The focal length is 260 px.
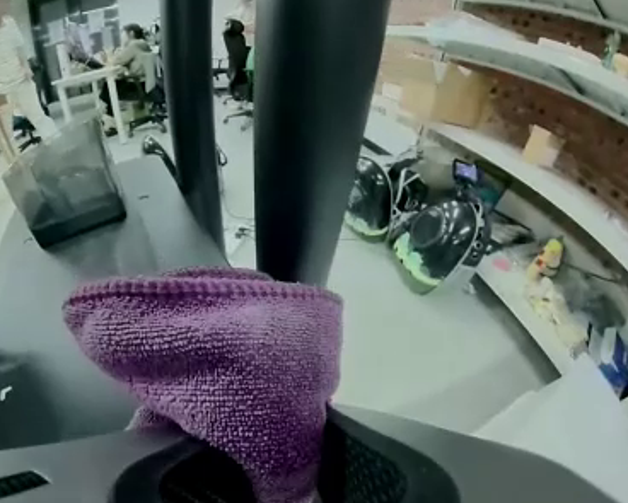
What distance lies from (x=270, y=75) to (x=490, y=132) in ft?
5.600

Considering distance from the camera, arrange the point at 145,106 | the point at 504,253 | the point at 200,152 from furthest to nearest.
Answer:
the point at 145,106
the point at 504,253
the point at 200,152

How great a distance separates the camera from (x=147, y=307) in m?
0.065

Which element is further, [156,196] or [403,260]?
[403,260]

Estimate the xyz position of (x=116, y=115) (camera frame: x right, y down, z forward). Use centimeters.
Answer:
(-184.8, -136.0, 196.0)

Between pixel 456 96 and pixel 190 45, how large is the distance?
1.211 metres

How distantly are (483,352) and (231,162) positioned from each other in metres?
1.999

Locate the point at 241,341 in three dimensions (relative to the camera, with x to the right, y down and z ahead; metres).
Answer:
(-0.019, 0.024, 0.065)

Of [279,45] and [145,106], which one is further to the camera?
[145,106]

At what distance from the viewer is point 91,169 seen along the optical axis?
0.599ft

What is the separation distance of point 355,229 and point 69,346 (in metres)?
1.266

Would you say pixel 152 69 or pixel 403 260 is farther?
pixel 152 69

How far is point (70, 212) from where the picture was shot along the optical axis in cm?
18.8

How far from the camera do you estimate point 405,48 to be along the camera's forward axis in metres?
1.947

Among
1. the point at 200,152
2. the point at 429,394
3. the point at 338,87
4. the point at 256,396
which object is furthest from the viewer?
the point at 429,394

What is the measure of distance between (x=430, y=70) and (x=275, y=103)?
1.204m

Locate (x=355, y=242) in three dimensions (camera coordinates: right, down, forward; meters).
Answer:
(0.213, -0.045, 1.320)

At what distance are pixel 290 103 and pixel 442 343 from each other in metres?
1.051

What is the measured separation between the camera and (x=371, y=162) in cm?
111.1

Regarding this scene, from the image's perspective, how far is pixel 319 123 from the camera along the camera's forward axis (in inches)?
3.87

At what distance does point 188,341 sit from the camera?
2.46 inches

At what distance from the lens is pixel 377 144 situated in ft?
8.279

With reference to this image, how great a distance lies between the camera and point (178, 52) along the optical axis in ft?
0.632
